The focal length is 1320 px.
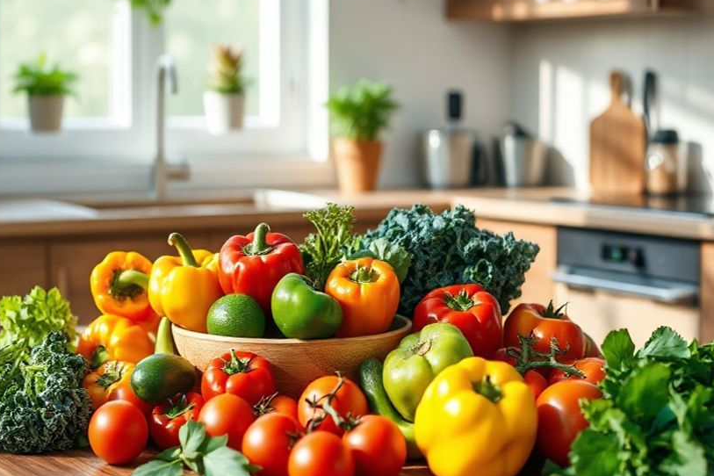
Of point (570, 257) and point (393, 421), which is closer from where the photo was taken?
point (393, 421)

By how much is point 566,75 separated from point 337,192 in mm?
945

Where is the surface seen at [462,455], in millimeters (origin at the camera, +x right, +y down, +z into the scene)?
(99, 205, 1249)

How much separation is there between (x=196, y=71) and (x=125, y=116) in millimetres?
312

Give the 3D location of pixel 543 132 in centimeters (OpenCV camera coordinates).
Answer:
(69, -39, 488)

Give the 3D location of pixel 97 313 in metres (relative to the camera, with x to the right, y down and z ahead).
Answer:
(-0.70, 0.20, 3.56)

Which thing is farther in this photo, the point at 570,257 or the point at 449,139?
the point at 449,139

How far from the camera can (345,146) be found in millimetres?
4509

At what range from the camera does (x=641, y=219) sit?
11.6ft

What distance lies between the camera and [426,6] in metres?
4.82

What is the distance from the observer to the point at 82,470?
4.36 ft

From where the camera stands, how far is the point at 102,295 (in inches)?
63.1

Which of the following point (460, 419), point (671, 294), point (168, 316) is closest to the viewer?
point (460, 419)

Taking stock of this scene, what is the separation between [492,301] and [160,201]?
2.82 m

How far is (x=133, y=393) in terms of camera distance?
1.38 metres

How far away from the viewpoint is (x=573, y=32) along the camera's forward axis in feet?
15.4

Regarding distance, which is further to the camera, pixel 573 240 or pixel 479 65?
pixel 479 65

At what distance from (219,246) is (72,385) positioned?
91.9 inches

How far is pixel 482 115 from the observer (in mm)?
4991

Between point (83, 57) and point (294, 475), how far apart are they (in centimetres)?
334

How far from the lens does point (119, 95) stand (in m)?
4.41

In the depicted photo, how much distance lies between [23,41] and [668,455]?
343cm

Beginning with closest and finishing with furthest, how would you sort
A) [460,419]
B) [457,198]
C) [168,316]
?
[460,419]
[168,316]
[457,198]
